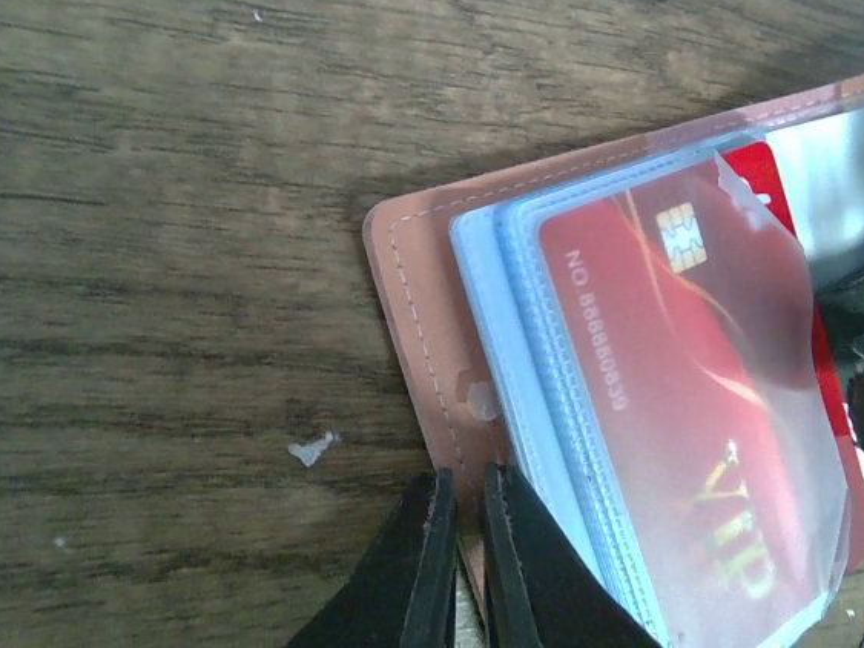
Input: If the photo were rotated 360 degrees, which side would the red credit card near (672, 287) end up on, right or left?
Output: Right.
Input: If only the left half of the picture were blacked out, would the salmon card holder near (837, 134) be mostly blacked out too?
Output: No.
